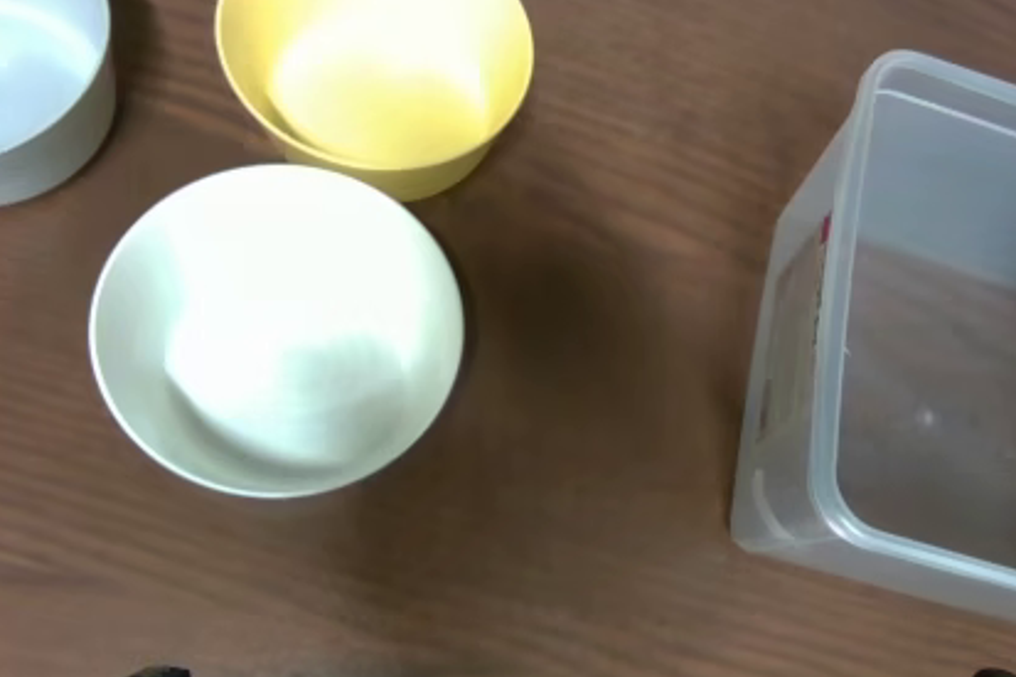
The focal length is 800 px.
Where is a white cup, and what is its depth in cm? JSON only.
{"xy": [276, 321], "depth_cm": 30.9}
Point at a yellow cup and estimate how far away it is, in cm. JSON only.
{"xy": [375, 70], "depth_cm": 35.1}
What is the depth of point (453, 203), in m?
0.343
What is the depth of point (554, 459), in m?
0.322
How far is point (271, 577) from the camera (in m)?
0.289
